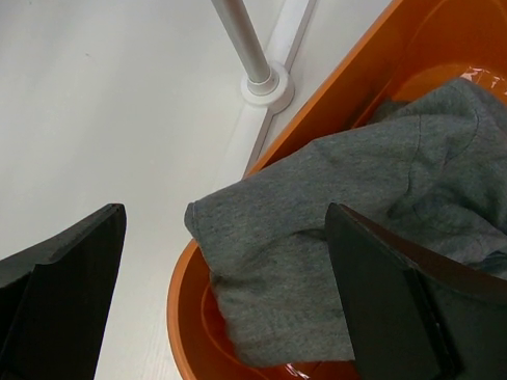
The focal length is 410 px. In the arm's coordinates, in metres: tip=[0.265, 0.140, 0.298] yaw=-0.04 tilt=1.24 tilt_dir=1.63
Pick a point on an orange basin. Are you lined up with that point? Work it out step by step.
Orange basin: at (475, 18)
Where the gripper would land if it went straight down: (266, 245)
Gap right in the image: about 0.167 m
Gap up in the image: about 0.196 m
Image right, in the arm's axes = (cos(yaw), sin(yaw)) = (cos(-0.04), sin(-0.04)) = (0.999, -0.040)
Image up, in the arm's axes = (-sin(yaw), cos(yaw)) = (0.040, 0.999)
Move = gap right * image right + gap up * image up = 0.167 * (0.999, -0.040) + 0.196 * (0.040, 0.999) = (0.175, 0.189) m
Target = tip + move = (0.265, 0.140) + (0.175, 0.189) = (0.440, 0.329) m
Distance to move = sqrt(0.175^2 + 0.189^2) = 0.258 m
Lined up (within 0.02 m)? 0.258 >= 0.02, so no
